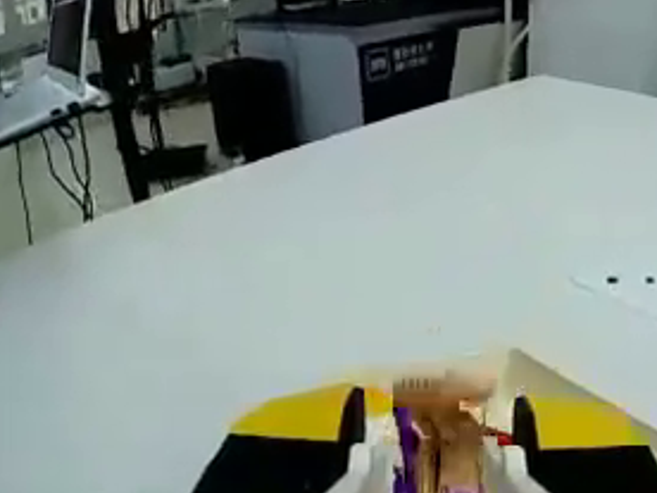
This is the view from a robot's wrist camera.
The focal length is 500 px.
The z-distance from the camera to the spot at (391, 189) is 22 inches.
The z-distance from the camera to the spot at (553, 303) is 14 inches.
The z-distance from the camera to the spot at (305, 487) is 3 inches.
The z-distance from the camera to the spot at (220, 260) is 19 inches.
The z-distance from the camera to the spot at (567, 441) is 3 inches.
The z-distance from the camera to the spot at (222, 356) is 14 inches.
